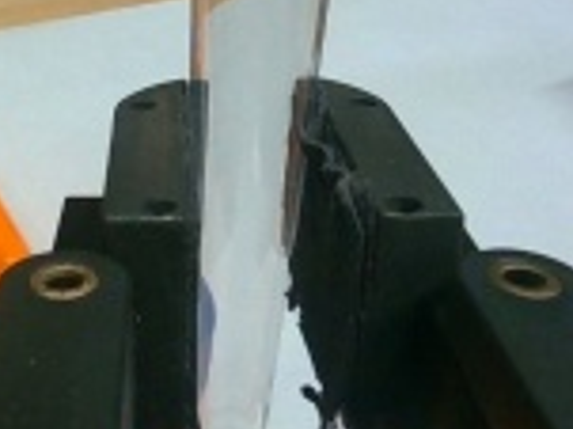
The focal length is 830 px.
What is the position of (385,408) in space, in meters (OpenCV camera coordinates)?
(0.009, 0.019, 0.087)

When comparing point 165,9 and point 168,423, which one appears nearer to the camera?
point 168,423

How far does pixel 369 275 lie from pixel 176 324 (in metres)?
0.020

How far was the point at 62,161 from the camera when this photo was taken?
351 millimetres

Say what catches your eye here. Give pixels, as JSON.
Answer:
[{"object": "clear test tube", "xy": [256, 142]}]

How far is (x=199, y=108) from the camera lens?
0.078 metres

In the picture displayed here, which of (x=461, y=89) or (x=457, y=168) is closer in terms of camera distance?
(x=457, y=168)

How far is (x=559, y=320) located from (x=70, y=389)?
0.128 ft

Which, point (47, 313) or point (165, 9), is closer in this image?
point (47, 313)

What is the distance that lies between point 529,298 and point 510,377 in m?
0.010

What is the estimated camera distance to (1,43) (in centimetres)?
41.4

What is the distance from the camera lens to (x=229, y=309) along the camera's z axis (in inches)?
3.56

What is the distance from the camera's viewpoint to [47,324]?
0.066m

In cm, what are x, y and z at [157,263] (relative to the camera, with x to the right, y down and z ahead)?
(-1.3, 0.5, 7.9)

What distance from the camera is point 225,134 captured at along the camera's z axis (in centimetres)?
7.9

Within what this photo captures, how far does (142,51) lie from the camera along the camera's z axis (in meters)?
0.434

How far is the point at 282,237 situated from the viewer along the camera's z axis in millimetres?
87
